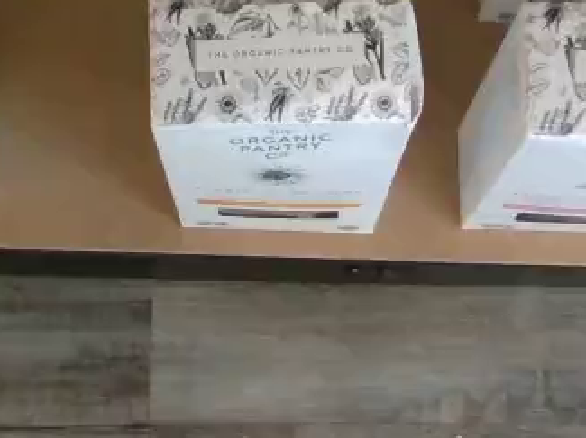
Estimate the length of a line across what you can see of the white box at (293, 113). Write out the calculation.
Physical size ~ 12.1 cm
Opposite edges: (152, 111), (417, 116)
Size in the image = sqrt((417 - 152)**2 + (116 - 111)**2) = 265 px
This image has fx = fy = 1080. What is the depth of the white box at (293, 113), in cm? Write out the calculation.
Depth = focal length * physical size / size in the image = 1080 * 12.1 / 265 = 49.3 cm
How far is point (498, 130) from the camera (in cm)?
55.5
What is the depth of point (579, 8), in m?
0.50
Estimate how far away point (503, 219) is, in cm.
64.3
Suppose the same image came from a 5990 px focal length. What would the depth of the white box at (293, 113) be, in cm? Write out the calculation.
Depth = focal length * physical size / size in the image = 5990 * 12.1 / 265 = 273.5 cm
